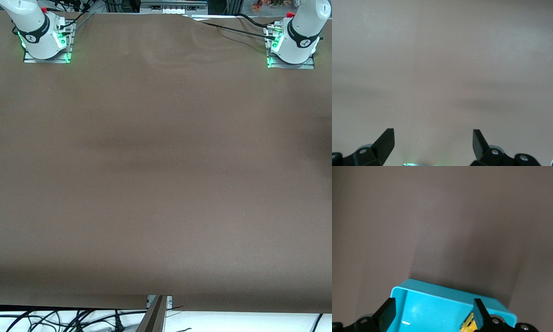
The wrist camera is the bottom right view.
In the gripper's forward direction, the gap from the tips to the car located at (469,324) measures 22.0 centimetres.
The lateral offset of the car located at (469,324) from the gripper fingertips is 8.9 centimetres right.
